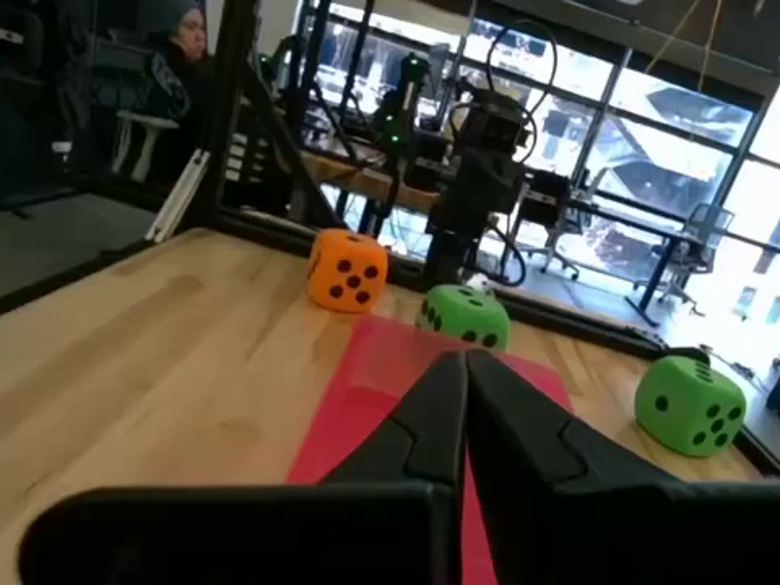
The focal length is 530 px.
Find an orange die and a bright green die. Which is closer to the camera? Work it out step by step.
Orange die: at (350, 257), depth: about 60.6 cm
Bright green die: at (689, 400), depth: about 53.0 cm
Comparison: 53.0 < 60.6
Answer: bright green die
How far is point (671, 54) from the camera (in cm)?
419.0
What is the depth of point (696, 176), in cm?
438.9
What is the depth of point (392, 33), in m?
3.846
